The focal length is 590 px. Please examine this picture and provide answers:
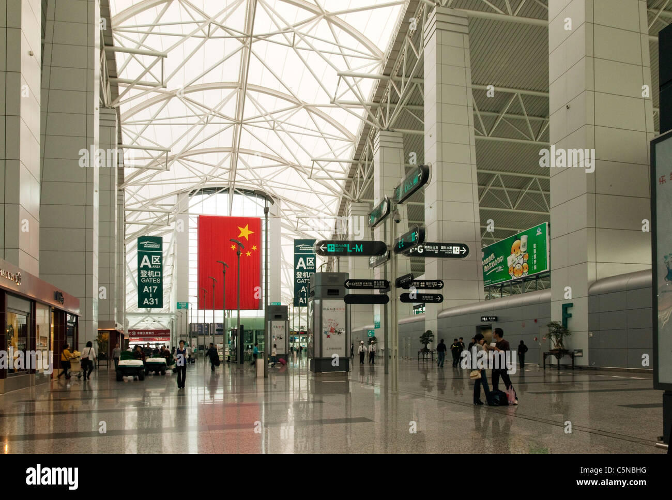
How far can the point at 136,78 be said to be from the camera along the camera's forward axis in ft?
128

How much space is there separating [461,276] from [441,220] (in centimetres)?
354

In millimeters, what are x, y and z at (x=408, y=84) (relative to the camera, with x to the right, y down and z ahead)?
(4748, -10814, 38406)

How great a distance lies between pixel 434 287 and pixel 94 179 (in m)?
19.3

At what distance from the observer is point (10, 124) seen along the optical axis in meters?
17.1

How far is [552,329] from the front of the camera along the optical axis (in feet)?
72.7

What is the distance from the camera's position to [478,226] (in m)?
31.8

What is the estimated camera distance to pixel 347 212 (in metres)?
62.5

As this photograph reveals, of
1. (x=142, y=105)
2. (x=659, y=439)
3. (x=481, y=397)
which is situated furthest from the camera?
(x=142, y=105)

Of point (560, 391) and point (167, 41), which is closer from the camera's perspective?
point (560, 391)

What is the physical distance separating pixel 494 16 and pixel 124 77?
28605mm

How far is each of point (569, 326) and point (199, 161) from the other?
49.5 meters

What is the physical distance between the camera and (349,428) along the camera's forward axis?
8.46m

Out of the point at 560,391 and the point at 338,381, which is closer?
the point at 560,391

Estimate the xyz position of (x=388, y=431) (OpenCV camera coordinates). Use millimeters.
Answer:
(721, 2495, 8078)

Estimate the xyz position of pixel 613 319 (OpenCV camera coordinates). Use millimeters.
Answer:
(9304, 2337, 19672)

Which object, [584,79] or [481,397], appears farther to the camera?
[584,79]

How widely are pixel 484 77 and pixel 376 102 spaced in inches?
343

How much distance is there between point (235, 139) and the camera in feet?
194

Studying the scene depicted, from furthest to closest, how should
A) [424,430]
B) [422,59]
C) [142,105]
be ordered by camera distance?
[142,105] > [422,59] > [424,430]

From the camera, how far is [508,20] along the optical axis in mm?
31219

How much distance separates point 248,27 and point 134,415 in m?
35.7

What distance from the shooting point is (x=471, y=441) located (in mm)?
7117
